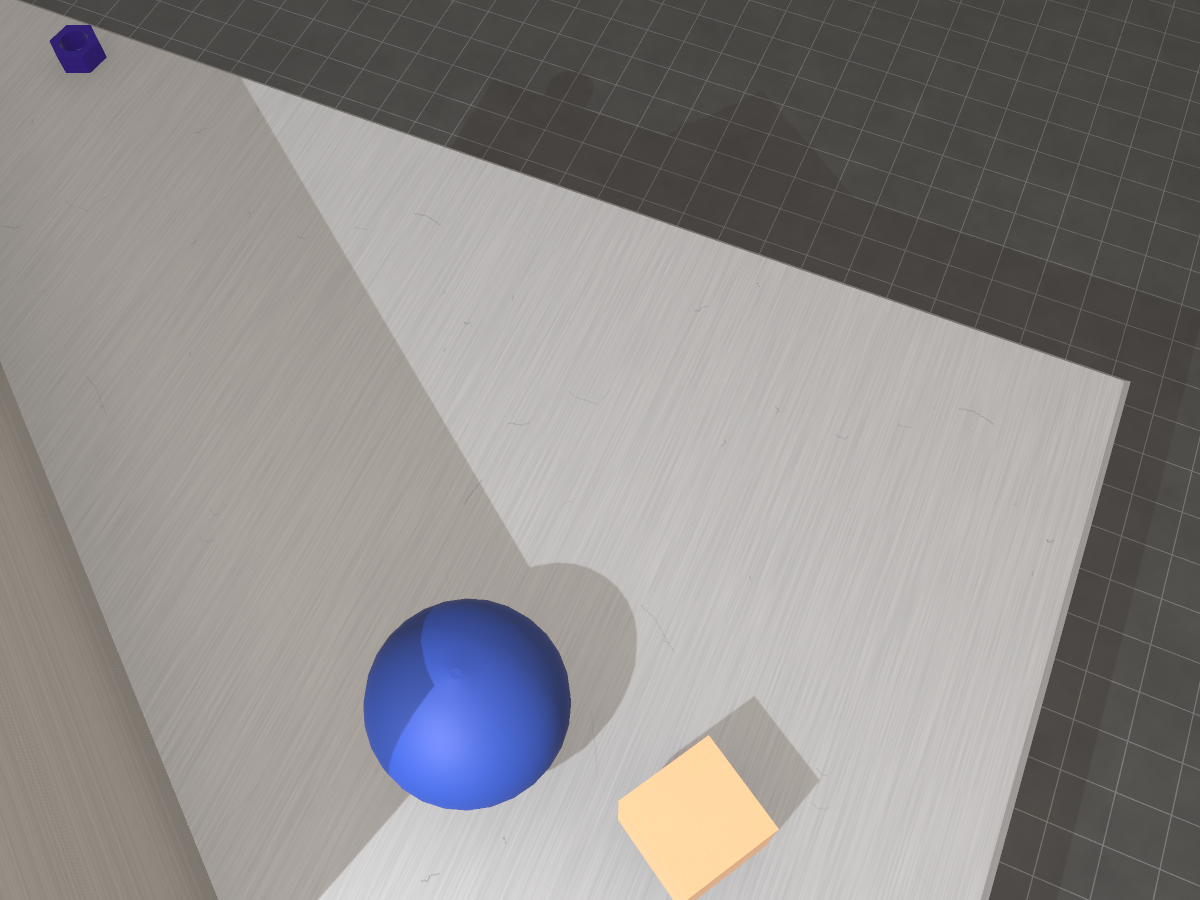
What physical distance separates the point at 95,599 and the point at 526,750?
0.386 feet

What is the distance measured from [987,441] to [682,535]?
0.081m

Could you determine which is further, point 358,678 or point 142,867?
point 358,678

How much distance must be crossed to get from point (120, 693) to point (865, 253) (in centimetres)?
130.0

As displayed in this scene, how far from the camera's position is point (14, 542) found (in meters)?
0.235

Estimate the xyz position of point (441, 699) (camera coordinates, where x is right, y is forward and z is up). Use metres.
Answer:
(-0.030, 0.223, -0.047)

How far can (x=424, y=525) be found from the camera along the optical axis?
0.936ft

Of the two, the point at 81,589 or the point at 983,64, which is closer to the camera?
the point at 81,589

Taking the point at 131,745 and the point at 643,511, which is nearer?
the point at 131,745

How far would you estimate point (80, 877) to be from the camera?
0.583 ft

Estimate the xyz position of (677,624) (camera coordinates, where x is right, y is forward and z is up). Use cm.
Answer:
(1.8, 27.3, -4.1)

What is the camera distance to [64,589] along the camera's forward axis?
254 millimetres

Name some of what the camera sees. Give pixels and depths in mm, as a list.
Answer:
- block (695,821): 231 mm

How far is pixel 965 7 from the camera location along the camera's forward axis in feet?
5.351

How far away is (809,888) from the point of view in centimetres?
24.7

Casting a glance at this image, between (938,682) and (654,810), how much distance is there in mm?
77

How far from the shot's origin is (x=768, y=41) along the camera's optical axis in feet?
5.270

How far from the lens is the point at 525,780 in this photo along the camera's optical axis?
23.3cm
